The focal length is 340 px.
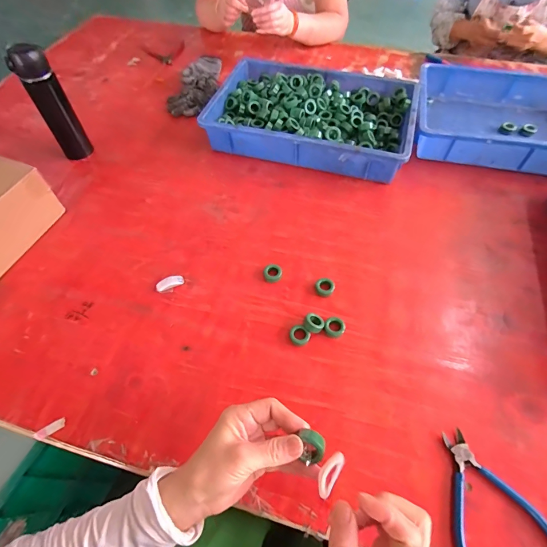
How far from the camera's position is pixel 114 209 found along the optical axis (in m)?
0.666

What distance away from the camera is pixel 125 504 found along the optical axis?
1.005 ft

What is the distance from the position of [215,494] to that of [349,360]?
0.264 metres

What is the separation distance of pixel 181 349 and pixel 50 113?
560 millimetres

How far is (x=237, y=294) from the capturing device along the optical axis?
55.1 cm

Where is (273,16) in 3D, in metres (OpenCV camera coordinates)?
(-0.001, -0.661, 0.871)

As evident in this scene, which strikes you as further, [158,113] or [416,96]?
[158,113]

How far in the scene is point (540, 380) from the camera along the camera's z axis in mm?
472

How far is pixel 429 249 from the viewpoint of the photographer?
602 millimetres

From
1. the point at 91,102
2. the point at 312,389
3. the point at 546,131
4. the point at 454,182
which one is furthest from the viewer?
the point at 91,102

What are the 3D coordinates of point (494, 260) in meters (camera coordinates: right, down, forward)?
(0.380, -0.023, 0.582)

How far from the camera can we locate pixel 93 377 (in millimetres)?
488

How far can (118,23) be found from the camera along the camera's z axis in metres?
1.089

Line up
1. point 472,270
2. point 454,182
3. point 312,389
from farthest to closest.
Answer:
point 454,182, point 472,270, point 312,389

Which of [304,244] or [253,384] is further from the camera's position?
[304,244]

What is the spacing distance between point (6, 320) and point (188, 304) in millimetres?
281

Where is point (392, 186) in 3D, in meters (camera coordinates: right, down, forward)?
(0.247, -0.180, 0.700)

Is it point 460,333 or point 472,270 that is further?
point 472,270

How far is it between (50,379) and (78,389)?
0.144 feet

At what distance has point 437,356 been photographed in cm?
49.2

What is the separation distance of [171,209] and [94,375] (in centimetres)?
33.4

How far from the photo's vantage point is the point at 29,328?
1.718 ft

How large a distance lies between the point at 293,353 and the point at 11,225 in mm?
517
